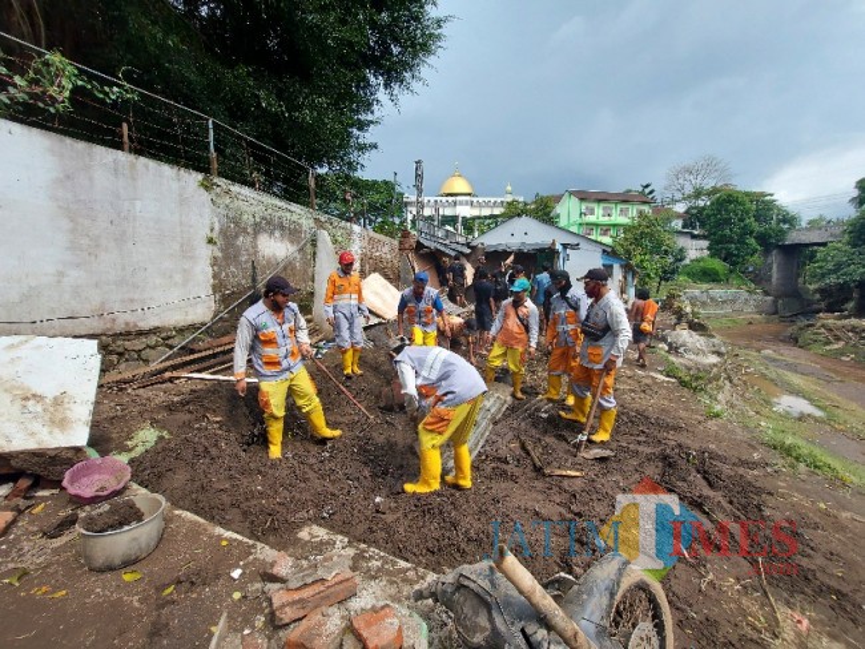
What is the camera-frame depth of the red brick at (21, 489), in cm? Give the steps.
Opposite edges: (30, 474), (10, 502)
Real span across the view ≈ 25.4 cm
Span in pixels = √((30 - 10)² + (502 - 474)²) = 34 px
Focal length ≈ 420 px
Distance = focal length × real span / span in pixels = 420 × 25.4 / 34 = 313.8 cm
